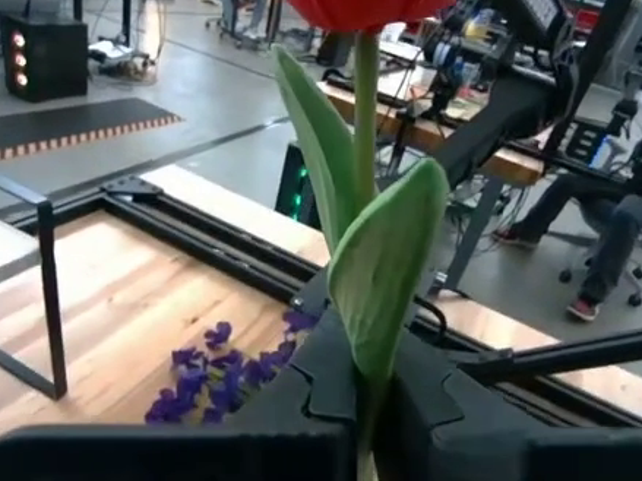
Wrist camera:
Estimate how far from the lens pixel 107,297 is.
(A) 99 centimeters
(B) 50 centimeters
B
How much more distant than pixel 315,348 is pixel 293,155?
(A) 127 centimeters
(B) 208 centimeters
B
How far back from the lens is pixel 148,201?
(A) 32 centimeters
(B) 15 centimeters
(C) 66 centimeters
C
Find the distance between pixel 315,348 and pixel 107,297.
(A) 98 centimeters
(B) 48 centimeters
B
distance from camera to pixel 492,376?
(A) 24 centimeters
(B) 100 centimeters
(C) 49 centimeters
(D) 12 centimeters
C
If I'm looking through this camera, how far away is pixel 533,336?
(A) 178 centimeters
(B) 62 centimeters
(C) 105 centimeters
B
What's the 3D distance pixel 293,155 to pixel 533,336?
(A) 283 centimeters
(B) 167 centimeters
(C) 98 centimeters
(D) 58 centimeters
B
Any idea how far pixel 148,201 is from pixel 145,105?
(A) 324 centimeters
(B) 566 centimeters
A
